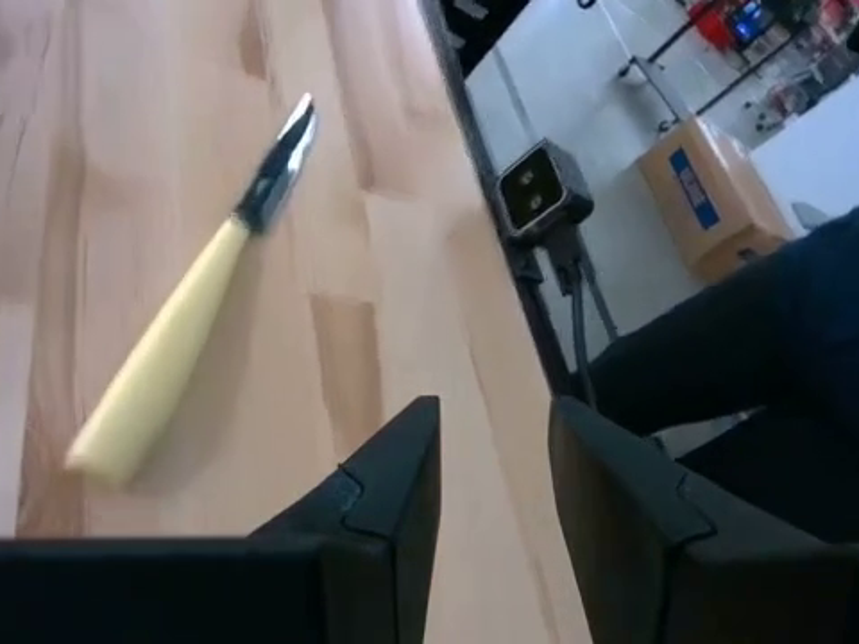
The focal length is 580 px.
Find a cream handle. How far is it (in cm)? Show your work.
Pixel: (136, 405)
Edges: (141, 336), (193, 369)
Span in pixels = √((193 - 141)² + (369 - 336)²) = 62 px
Physical span ≈ 1.8 cm
Distance = focal length · physical span / span in pixels = 580 · 1.8 / 62 = 16.8 cm
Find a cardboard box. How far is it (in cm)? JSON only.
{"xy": [722, 213], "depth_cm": 248.9}
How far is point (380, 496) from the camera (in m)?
0.07
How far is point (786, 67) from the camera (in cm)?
369.9
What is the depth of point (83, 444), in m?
0.16
